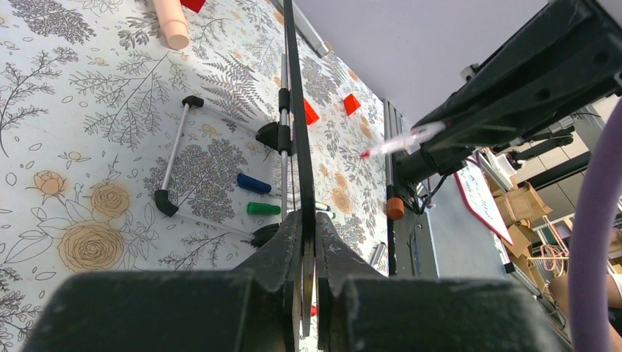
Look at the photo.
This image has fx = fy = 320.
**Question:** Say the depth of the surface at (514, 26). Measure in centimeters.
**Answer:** about 75.4 cm

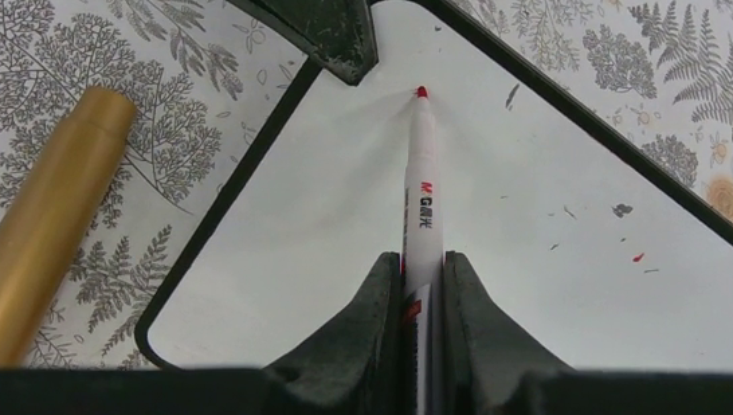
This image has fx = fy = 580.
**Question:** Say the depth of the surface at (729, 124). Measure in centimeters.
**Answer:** about 44.8 cm

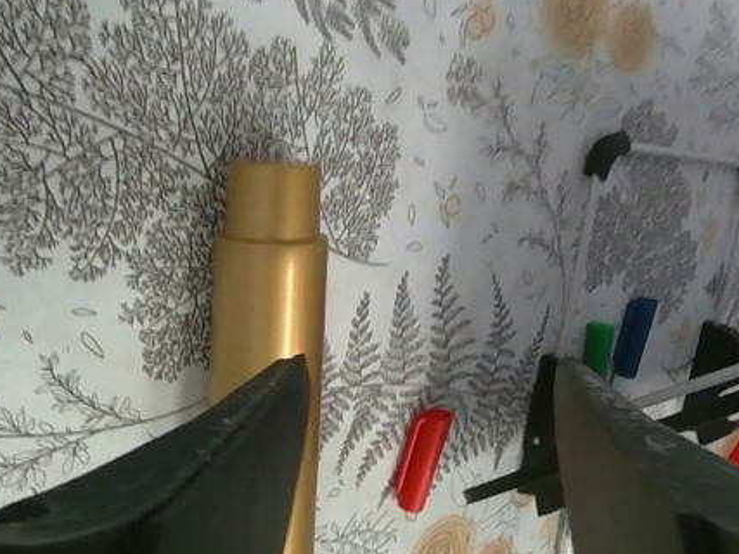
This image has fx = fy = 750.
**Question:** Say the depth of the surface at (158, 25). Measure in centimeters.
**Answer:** about 19.1 cm

